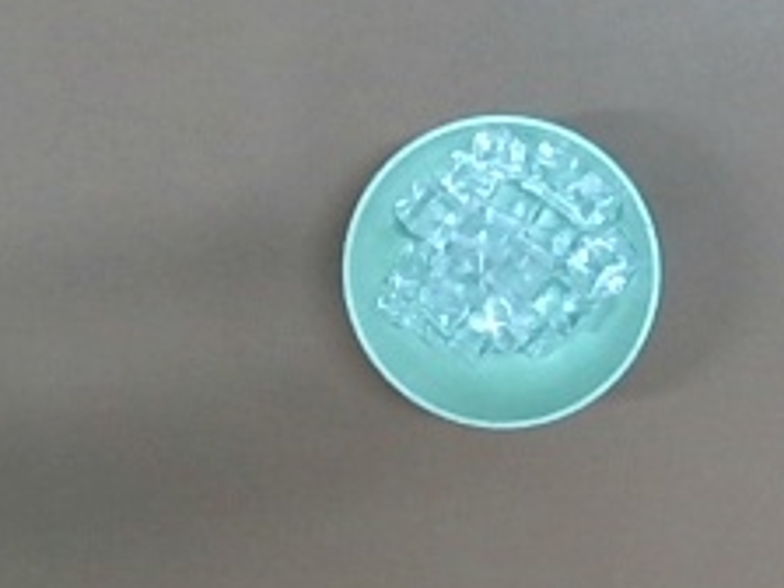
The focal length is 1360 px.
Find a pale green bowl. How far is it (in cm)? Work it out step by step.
Position in the image: (519, 390)
Opposite edges: (344, 273), (659, 273)
Size in pixels = 659 - 344 = 315 px
True size: about 13.5 cm
Depth = focal length * true size / size in pixels = 1360 * 13.5 / 315 = 58.3 cm
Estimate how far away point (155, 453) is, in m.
0.64
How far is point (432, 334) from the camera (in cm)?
60.2
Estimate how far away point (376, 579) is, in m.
0.65
